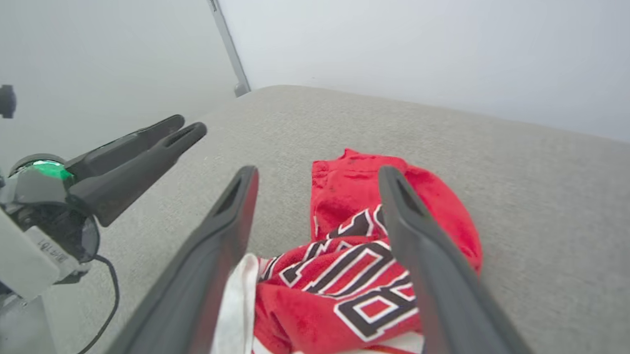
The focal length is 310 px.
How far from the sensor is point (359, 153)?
0.340m

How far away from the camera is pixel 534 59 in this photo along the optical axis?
1.468 ft

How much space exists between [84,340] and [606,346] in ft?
1.325

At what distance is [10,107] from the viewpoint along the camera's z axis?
15.6 centimetres

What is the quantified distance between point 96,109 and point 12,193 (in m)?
0.785

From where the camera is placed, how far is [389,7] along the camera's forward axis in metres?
0.554

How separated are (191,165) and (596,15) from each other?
58.8cm

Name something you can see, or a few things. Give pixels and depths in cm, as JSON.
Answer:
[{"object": "black lettering", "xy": [355, 285], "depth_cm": 18.9}]

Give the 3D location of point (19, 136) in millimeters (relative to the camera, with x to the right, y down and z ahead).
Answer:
(-696, -94, 689)

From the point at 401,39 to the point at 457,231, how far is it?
471 mm

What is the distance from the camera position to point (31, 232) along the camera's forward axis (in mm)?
139

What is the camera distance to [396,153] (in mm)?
357

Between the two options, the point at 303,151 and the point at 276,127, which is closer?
the point at 303,151

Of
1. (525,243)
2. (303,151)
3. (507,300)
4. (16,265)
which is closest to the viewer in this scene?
(16,265)

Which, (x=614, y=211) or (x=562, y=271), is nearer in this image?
(x=562, y=271)

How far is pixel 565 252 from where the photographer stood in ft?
0.732

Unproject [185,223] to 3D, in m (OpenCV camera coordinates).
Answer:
(-0.146, 0.052, 0.349)

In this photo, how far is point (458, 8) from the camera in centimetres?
47.6
